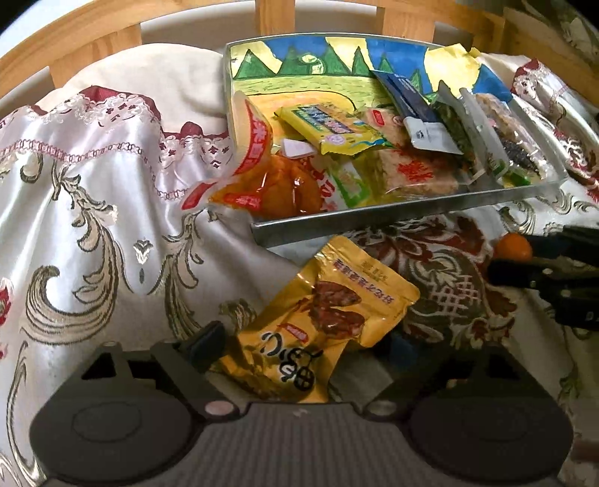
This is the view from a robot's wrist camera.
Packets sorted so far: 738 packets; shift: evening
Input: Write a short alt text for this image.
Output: Robot gripper at a gold snack packet in front of a tray of packaged food.
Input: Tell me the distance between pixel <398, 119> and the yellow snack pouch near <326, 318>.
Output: 188mm
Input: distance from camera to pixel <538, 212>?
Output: 207mm
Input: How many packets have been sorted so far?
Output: 738 packets
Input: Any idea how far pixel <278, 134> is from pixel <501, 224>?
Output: 211mm
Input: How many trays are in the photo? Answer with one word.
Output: One
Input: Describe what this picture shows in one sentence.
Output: A black gripper is at a gold snack pouch lying on patterned, shiny fabric, with a tray of assorted packaged snacks behind it and another black device at the right edge.
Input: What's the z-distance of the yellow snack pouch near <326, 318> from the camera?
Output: 135mm
